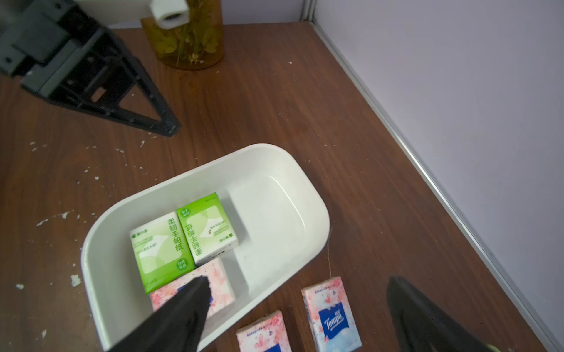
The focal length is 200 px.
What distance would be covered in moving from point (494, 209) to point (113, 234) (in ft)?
1.812

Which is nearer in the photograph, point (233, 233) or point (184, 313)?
point (184, 313)

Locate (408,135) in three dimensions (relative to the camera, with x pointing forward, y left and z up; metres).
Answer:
(0.428, -0.264, 0.084)

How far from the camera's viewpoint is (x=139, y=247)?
0.767 feet

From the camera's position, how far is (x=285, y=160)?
30.5 cm

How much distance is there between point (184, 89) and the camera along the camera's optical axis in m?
0.410

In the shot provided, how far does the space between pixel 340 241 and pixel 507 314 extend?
0.969ft

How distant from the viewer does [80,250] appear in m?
0.249

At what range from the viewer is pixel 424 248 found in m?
0.350

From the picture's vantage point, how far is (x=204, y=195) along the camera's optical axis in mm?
291

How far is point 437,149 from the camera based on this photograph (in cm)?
38.5

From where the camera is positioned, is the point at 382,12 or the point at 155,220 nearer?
the point at 155,220

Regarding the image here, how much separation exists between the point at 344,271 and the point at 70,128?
0.487 m

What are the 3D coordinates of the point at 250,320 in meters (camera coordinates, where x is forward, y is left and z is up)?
(0.248, 0.045, -0.168)

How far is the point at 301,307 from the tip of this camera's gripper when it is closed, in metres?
0.207

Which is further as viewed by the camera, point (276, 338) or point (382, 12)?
point (382, 12)

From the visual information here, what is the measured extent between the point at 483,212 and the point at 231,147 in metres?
0.457

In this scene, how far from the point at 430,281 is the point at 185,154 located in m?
0.456

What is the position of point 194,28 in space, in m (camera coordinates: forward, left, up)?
(0.370, 0.174, 0.261)

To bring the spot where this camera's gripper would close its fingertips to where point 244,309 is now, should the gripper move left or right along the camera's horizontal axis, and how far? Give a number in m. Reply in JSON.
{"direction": "left", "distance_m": 0.049}

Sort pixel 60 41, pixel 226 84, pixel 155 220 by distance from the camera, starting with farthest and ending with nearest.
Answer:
pixel 226 84 → pixel 155 220 → pixel 60 41

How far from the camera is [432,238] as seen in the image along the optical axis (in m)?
0.364

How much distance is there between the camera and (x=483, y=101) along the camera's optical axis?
12.09 inches

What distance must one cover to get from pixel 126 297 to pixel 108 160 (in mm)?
204

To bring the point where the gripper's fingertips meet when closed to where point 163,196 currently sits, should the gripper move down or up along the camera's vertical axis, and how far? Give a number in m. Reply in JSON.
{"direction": "up", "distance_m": 0.028}

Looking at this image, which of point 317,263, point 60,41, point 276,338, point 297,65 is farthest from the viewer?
point 297,65

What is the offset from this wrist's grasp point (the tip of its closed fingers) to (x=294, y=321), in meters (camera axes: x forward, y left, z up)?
(0.163, -0.005, -0.124)
